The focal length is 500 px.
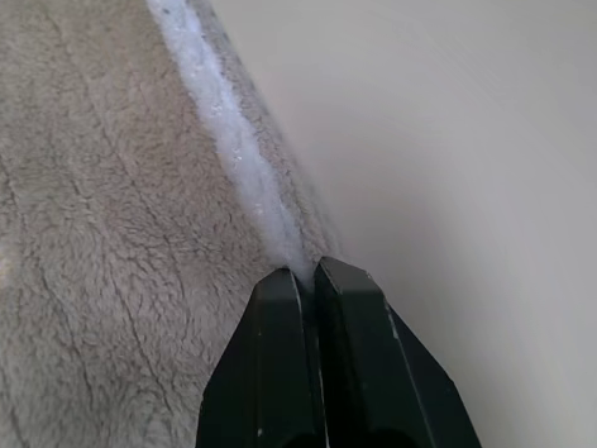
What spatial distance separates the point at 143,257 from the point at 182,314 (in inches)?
0.53

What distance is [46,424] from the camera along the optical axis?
8.1 cm

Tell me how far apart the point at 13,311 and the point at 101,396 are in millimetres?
23

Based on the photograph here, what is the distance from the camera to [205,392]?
2.50 inches

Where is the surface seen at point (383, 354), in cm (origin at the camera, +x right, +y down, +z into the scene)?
(1.1, 1.7, 6.6)

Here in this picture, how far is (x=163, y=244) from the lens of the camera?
0.319 feet

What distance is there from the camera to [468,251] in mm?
159

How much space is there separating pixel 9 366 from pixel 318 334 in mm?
55

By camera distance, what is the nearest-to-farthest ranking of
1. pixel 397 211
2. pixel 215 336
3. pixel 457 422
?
pixel 457 422 < pixel 215 336 < pixel 397 211

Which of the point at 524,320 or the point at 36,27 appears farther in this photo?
the point at 524,320

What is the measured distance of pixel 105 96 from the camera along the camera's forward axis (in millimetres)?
105

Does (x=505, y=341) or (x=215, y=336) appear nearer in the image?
(x=215, y=336)

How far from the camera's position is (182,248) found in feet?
0.321

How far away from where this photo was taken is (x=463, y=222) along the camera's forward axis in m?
0.164

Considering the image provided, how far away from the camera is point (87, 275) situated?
9.2 centimetres

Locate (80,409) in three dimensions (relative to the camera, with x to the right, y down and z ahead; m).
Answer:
(-0.039, 0.033, 0.084)

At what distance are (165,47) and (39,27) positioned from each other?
28 millimetres

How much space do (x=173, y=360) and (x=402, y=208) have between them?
0.087 meters

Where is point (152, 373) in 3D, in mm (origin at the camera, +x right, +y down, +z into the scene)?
(-27, 28, 89)

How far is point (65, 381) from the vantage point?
0.278ft

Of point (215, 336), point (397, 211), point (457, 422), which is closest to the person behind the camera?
point (457, 422)

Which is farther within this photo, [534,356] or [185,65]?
[534,356]
